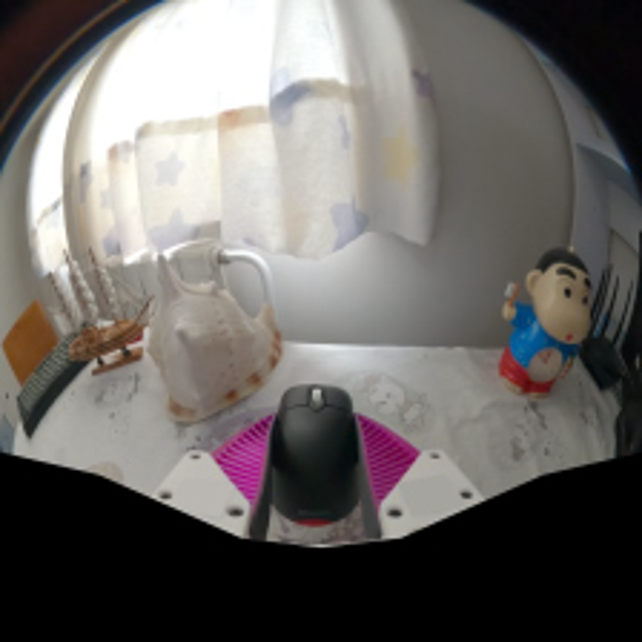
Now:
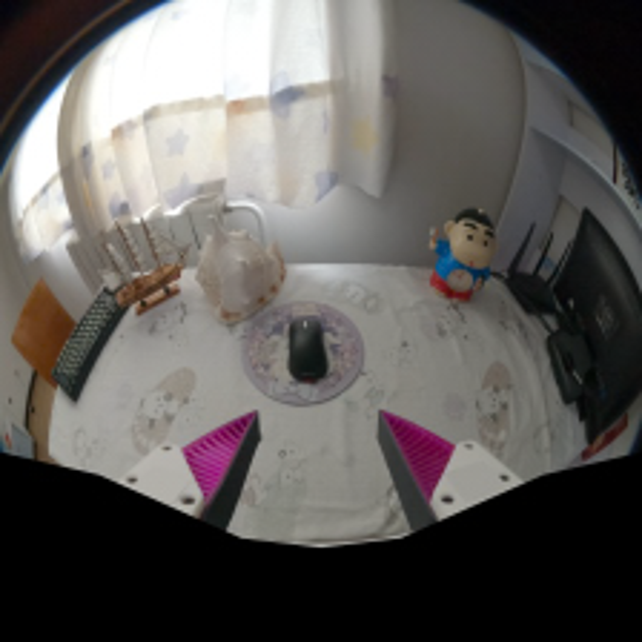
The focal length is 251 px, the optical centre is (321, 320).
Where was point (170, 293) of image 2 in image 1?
[130, 357]
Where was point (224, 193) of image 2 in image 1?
[221, 238]
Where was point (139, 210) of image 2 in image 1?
[128, 249]
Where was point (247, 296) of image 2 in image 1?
[198, 388]
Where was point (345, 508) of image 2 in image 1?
out of view
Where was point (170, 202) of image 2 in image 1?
[157, 242]
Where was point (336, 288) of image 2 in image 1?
[357, 384]
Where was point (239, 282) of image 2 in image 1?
[183, 363]
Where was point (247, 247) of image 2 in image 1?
[210, 309]
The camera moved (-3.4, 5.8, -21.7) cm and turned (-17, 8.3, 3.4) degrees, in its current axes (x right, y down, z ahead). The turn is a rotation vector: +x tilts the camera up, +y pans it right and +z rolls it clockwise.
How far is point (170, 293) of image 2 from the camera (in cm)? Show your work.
Same point in image 1: (130, 357)
Lens distortion: too large to triangulate
Estimated depth ≈ 52.6 cm
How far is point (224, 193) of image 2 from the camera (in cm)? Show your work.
Same point in image 1: (221, 238)
Lens distortion: too large to triangulate
Estimated depth ≈ 63.9 cm
